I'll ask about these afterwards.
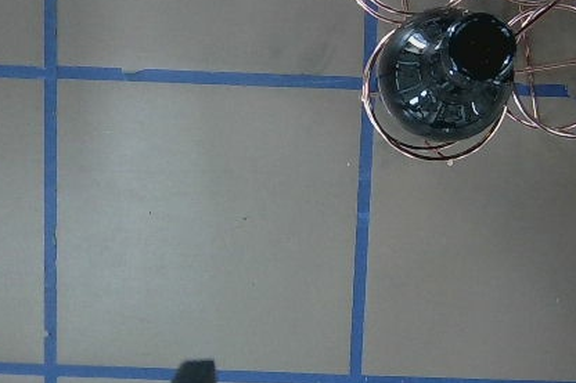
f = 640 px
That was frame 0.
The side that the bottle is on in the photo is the right.
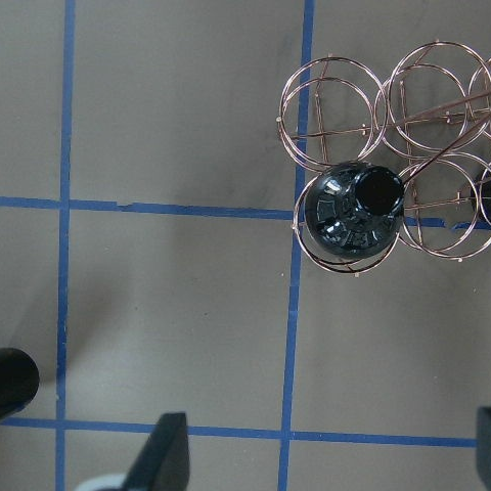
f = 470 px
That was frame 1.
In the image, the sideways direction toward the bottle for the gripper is right.
